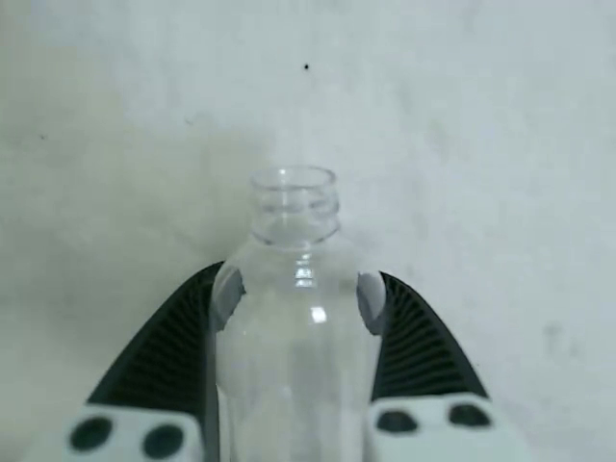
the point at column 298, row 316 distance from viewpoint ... 13 cm
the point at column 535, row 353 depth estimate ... 15 cm
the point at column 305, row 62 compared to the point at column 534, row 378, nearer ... the point at column 305, row 62
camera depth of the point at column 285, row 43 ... 12 cm
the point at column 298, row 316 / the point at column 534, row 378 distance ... 9 cm
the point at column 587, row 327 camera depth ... 15 cm
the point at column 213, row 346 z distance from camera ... 10 cm
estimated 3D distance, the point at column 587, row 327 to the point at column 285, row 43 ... 13 cm
